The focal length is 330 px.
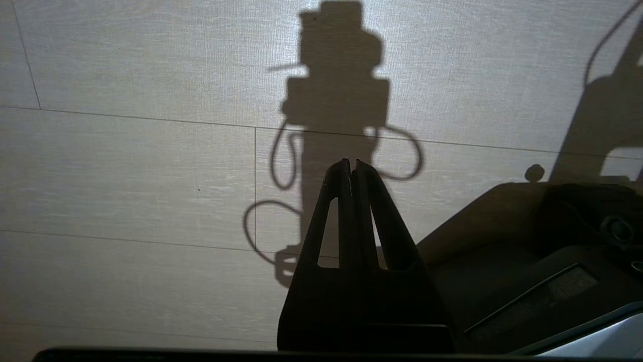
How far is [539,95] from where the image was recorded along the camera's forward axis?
0.409 meters

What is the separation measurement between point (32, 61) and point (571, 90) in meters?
0.679

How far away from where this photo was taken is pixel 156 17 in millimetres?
383

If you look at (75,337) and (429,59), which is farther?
(75,337)

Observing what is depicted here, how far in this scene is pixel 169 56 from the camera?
39.9 centimetres

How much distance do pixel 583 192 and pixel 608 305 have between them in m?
0.208

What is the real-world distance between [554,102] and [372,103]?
23.2 cm

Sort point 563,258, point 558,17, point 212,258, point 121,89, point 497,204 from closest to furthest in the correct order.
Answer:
1. point 563,258
2. point 558,17
3. point 121,89
4. point 497,204
5. point 212,258

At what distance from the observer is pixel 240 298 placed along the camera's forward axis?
0.549 meters

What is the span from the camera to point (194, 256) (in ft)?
1.697

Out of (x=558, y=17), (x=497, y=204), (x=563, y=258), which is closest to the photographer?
(x=563, y=258)

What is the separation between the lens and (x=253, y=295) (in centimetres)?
54.5

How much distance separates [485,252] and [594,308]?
22.6cm

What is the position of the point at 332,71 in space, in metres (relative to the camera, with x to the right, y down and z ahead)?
(0.013, -0.140, 0.402)

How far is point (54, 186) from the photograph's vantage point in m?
0.478

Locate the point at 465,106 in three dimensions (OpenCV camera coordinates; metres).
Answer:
(0.185, -0.100, 0.417)

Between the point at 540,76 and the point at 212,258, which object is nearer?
the point at 540,76

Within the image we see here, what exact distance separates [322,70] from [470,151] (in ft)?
0.742

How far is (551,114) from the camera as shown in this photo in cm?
41.8

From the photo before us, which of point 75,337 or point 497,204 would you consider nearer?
point 497,204

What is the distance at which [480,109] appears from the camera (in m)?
0.417

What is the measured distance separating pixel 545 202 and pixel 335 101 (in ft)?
1.082

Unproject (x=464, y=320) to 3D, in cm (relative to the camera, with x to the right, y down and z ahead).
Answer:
(14.5, 13.7, 32.7)
